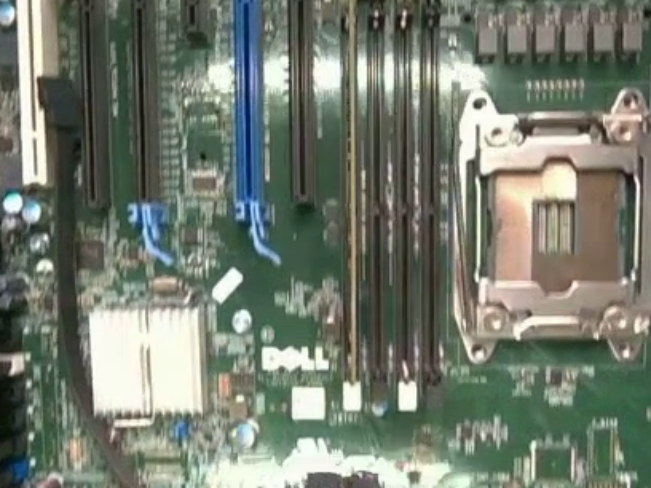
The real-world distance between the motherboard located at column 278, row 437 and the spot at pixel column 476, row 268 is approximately 10.3 cm.
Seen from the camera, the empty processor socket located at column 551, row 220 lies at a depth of 24.3 cm.
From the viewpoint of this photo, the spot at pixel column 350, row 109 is 24.7 cm away.
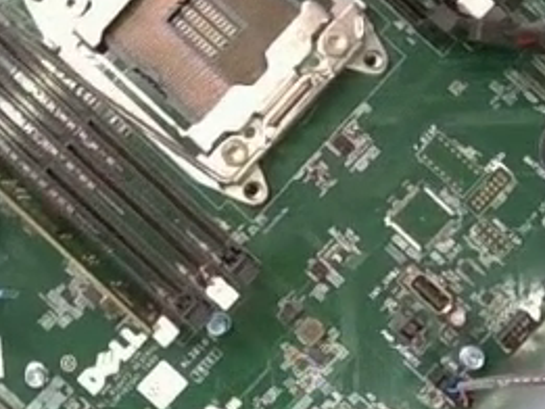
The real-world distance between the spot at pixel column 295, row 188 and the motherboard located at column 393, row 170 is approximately 3.2 cm.
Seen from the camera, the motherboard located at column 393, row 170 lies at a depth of 26.7 cm.
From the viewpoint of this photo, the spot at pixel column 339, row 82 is 26.6 cm away.
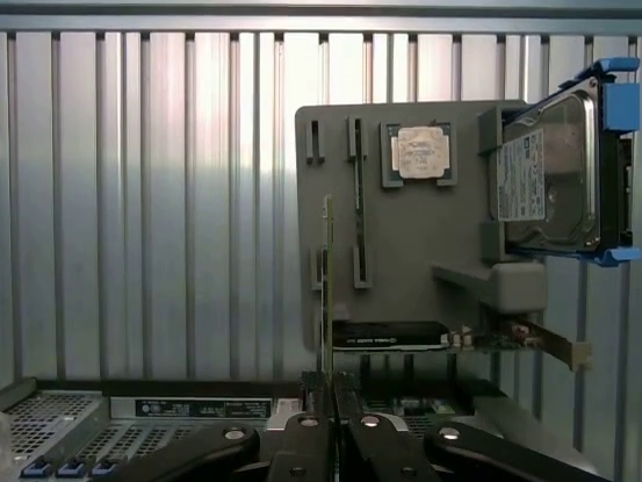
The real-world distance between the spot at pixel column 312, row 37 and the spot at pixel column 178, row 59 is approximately 12.2 cm.
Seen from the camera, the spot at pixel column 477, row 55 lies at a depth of 41.4 cm.
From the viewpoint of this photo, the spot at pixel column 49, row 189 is 40.1 cm away.
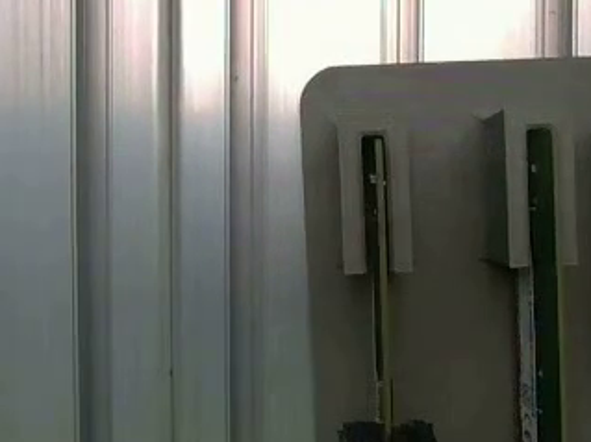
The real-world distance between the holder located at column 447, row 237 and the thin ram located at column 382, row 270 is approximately 2.3 cm.
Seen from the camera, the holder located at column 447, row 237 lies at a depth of 17.5 cm.
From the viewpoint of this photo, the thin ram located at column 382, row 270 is 16.1 cm away.
